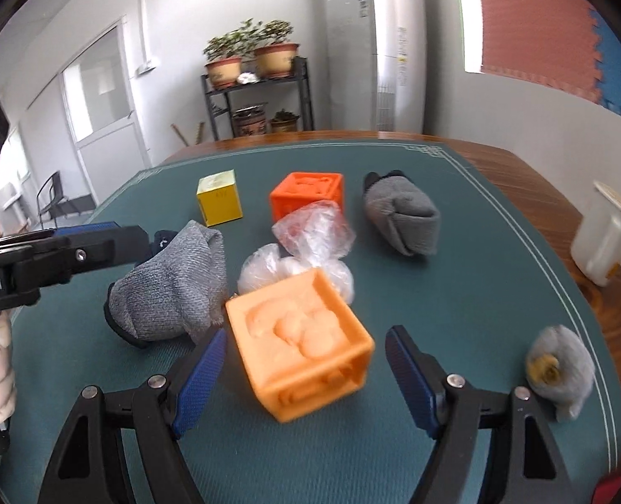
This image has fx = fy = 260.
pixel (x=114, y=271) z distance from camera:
23.1 centimeters
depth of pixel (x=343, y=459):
9.9 centimeters
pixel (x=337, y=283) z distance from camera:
15.9 centimeters
